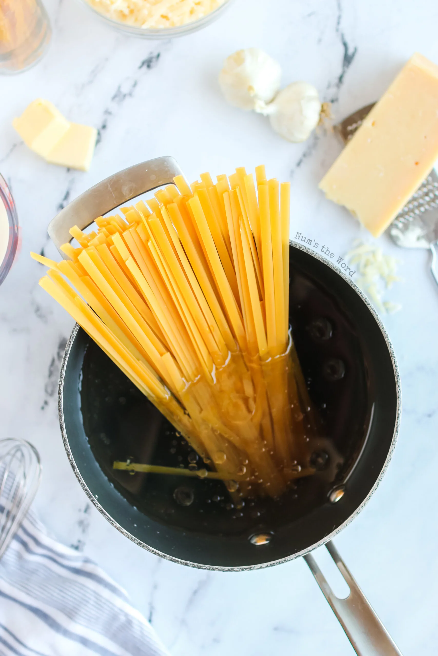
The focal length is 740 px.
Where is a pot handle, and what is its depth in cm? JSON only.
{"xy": [112, 196], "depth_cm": 45.7}
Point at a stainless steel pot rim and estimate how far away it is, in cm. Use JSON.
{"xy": [291, 555], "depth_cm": 43.7}
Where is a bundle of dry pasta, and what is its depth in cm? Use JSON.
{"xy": [200, 318], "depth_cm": 43.2}
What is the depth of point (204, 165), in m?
0.536
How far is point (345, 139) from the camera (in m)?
0.529
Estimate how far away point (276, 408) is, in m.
0.488
